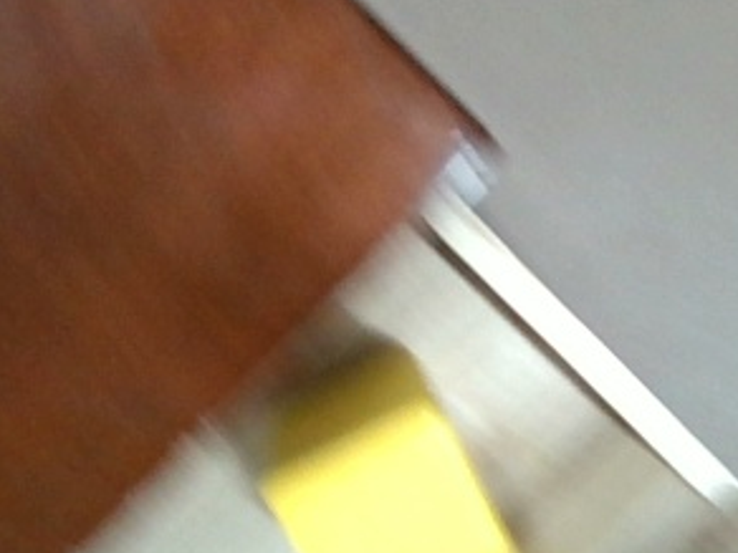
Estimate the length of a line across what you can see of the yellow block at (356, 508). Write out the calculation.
Real span ≈ 5.1 cm
Edges: (291, 546), (464, 446)
Apparent span = √((464 − 291)² + (546 − 446)²) = 200 px
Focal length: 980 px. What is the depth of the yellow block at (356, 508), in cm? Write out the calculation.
Depth = focal length × real span ÷ apparent span = 980 × 5.1 ÷ 200 = 25.0 cm
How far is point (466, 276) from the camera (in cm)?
28.9
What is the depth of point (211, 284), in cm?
19.5
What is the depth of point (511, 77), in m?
0.40
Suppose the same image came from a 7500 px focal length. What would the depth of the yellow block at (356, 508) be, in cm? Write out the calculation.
Depth = focal length × real span ÷ apparent span = 7500 × 5.1 ÷ 200 = 191.2 cm
